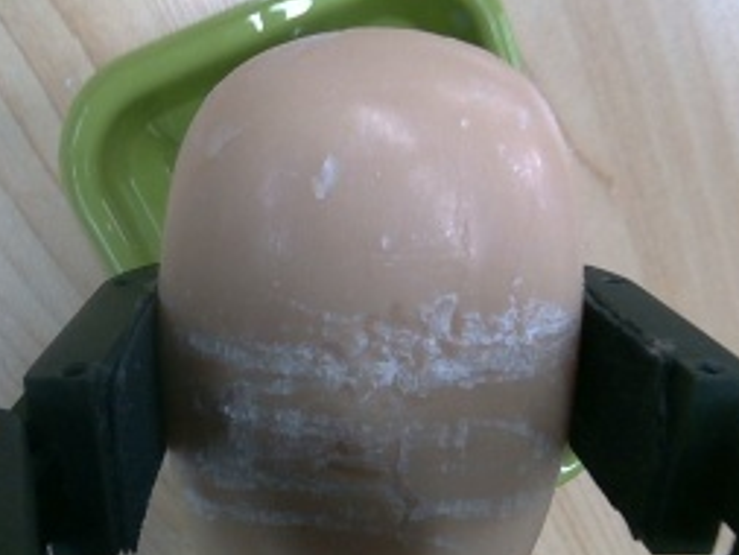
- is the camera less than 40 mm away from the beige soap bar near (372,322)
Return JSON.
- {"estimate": false}
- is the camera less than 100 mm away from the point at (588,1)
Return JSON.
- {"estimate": false}
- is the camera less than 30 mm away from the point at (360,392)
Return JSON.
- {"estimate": false}
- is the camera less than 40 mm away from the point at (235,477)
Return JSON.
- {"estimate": false}
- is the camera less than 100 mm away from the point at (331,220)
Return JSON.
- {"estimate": true}
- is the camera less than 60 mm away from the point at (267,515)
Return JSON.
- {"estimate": false}
